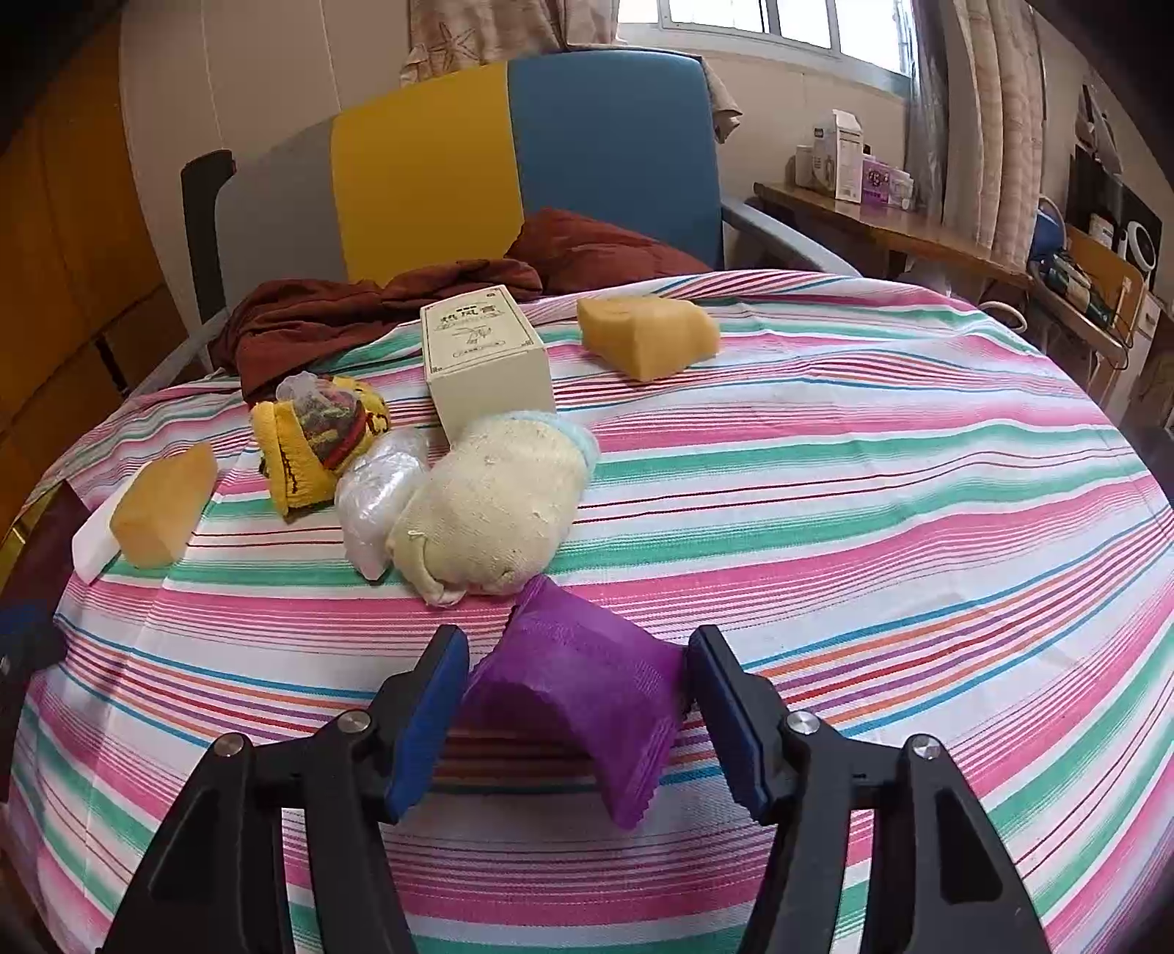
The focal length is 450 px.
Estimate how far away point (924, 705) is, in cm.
10.3
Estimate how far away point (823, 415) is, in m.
0.205
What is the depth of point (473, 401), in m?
0.184
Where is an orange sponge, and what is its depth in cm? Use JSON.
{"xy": [650, 339], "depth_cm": 22.1}
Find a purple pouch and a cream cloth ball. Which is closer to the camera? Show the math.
Purple pouch: pixel (572, 674), depth ~ 9.7 cm
Cream cloth ball: pixel (491, 514), depth ~ 13.2 cm
Depths: 9.7 < 13.2
Closer to the camera: purple pouch
